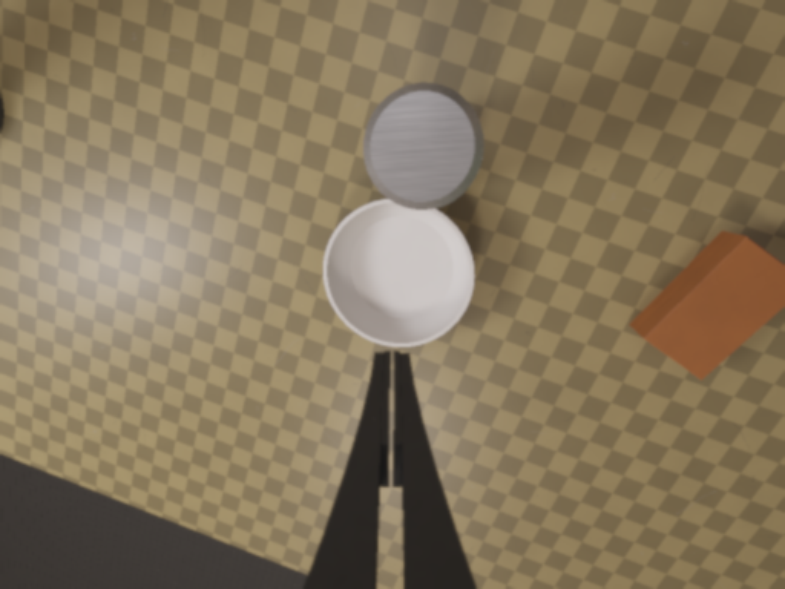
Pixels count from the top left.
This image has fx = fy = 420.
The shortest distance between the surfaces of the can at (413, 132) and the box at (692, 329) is 16.5cm.
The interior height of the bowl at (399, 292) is 2.4cm.
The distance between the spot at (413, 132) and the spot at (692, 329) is 24.2cm.
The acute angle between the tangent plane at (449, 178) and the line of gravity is 89°.
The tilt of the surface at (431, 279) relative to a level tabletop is 0°.
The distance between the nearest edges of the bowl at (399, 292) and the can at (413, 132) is 0.6cm.
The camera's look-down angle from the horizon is 71°.
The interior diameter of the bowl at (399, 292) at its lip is 10.5cm.
